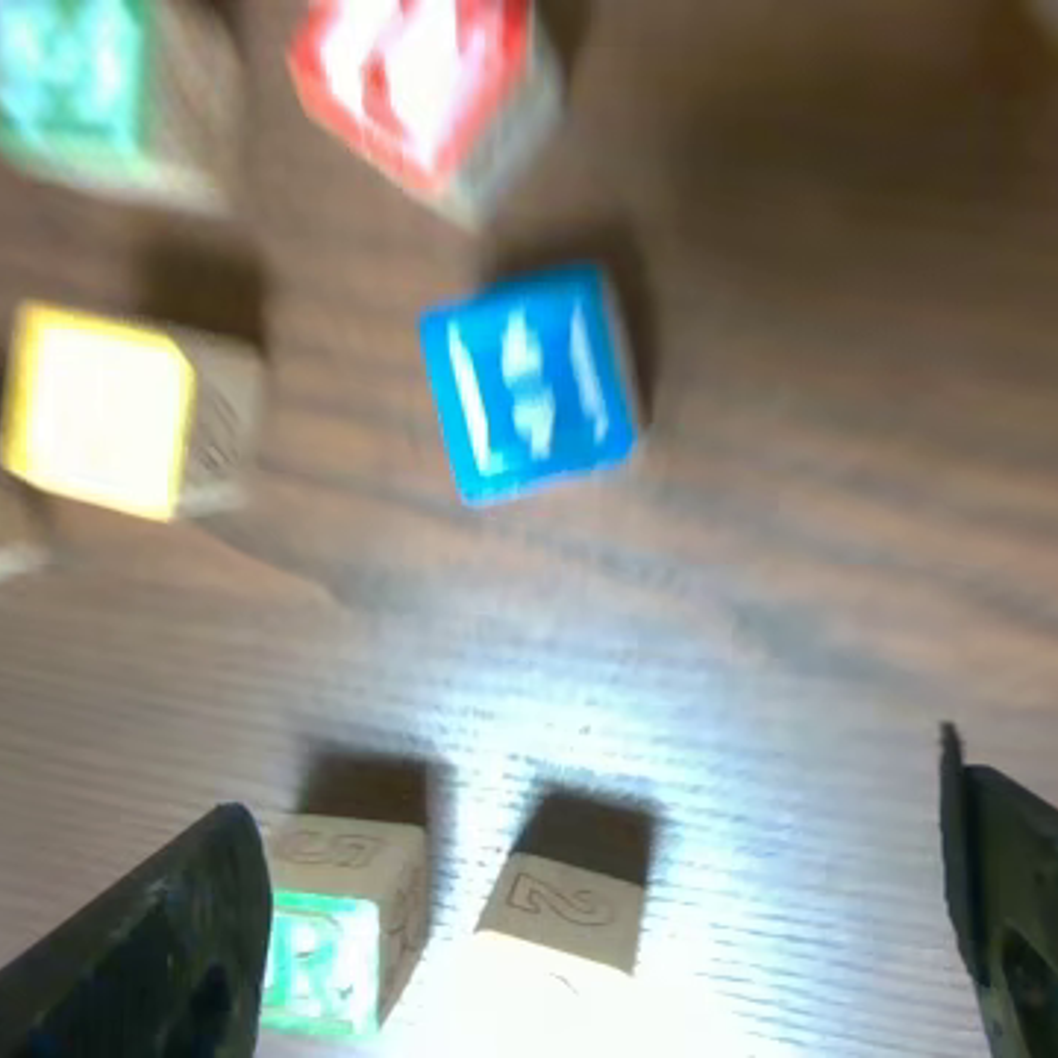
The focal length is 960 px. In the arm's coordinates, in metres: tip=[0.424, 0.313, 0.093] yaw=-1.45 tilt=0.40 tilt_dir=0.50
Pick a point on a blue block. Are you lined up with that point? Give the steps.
Blue block: pixel (527, 362)
Going straight down, the gripper lands at: (657, 673)
Gap right in the picture ≈ -0.018 m
Gap up in the picture ≈ 0.057 m
Picture right, in the arm's axes = (cos(yaw), sin(yaw)) = (cos(-1.45), sin(-1.45)) = (0.121, -0.993)
Picture up, in the arm's axes = (-sin(yaw), cos(yaw)) = (0.993, 0.121)
Move = gap right · picture right + gap up · picture up = -0.018 · (0.121, -0.993) + 0.057 · (0.993, 0.121) = (0.054, 0.025) m
Target = tip + move = (0.424, 0.313) + (0.054, 0.025) = (0.478, 0.338) m
Distance to move = √(0.054² + 0.025²) = 0.060 m
Lined up (within 0.02 m)? 0.060 ≥ 0.02, so no
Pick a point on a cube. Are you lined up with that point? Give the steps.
Cube: pixel (130, 407)
Going straight down, the gripper lands at: (657, 673)
Gap right in the picture ≈ -0.089 m
Gap up in the picture ≈ 0.050 m
Picture right, in the arm's axes = (cos(yaw), sin(yaw)) = (cos(-1.45), sin(-1.45)) = (0.121, -0.993)
Picture up, in the arm's axes = (-sin(yaw), cos(yaw)) = (0.993, 0.121)
Move = gap right · picture right + gap up · picture up = -0.089 · (0.121, -0.993) + 0.050 · (0.993, 0.121) = (0.039, 0.094) m
Target = tip + move = (0.424, 0.313) + (0.039, 0.094) = (0.463, 0.407) m
Distance to move = √(0.039² + 0.094²) = 0.102 m
Lined up (within 0.02 m)? 0.102 ≥ 0.02, so no
